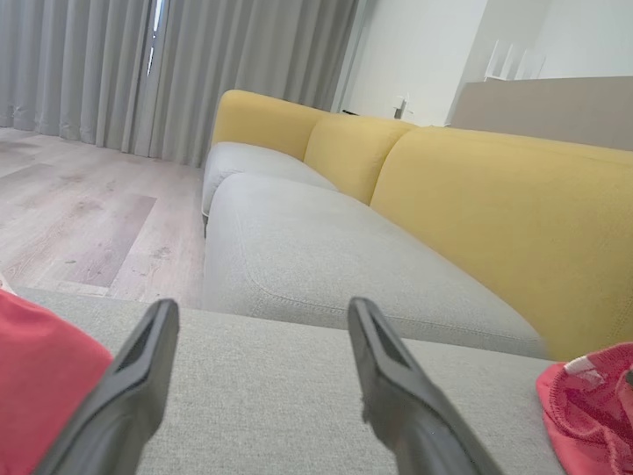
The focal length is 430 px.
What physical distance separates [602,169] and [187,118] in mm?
3154

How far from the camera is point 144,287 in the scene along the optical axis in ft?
4.08

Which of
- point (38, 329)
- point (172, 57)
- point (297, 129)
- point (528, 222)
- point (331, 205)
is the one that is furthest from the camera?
point (172, 57)

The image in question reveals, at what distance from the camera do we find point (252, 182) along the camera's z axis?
139.5 cm

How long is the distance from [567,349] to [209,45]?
3328 millimetres

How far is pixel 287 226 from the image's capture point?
92.1 centimetres

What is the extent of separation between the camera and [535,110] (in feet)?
4.99

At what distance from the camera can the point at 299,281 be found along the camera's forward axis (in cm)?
67.5

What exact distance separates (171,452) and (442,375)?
0.28 m

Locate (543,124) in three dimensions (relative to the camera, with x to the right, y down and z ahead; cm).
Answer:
(70.7, -35.1, 147.1)

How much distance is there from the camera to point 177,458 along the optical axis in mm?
225

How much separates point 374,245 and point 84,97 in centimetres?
320.3

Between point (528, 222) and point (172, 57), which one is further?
point (172, 57)

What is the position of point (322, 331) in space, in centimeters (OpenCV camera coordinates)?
(0.6, 9.8, 44.2)

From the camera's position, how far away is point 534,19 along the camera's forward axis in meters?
1.95

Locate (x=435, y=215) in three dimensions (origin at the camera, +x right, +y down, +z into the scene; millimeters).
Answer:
(341, -61, 1322)

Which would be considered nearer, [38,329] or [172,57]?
[38,329]

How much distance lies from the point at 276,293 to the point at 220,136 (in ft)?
7.74

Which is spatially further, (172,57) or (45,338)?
(172,57)

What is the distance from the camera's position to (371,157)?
183.3 centimetres

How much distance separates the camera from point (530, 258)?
93.9 centimetres

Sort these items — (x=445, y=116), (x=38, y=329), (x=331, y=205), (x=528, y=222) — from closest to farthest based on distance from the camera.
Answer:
(x=38, y=329)
(x=528, y=222)
(x=331, y=205)
(x=445, y=116)

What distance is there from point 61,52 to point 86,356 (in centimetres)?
374.5
